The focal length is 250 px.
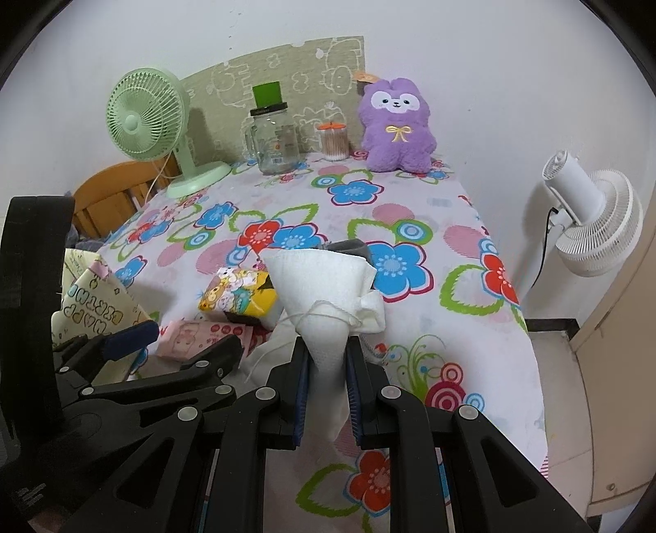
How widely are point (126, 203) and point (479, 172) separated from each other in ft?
3.766

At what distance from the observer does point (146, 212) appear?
46.2 centimetres

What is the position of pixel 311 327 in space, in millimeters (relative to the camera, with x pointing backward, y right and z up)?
(-109, -6, -20)

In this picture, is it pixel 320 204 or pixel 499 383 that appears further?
pixel 320 204

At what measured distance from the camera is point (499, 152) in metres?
0.442

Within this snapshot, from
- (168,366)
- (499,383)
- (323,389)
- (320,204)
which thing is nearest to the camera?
(323,389)

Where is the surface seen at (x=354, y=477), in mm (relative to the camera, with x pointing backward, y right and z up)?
(-114, 17, -115)

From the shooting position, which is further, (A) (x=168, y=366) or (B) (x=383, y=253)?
(B) (x=383, y=253)

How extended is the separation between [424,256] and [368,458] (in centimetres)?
19.1

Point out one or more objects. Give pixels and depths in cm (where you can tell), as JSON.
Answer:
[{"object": "white floor fan", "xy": [594, 221]}, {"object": "white drawstring pouch", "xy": [323, 295], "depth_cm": 11.5}]

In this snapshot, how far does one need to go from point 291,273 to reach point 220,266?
17.9 centimetres

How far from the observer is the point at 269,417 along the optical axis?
0.070 metres

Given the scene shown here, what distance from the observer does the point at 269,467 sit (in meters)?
0.122

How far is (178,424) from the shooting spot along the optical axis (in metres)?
0.058

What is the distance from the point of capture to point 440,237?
0.859ft

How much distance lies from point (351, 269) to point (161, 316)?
0.708ft

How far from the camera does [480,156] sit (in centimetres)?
46.5

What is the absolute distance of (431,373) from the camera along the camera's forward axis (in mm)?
156
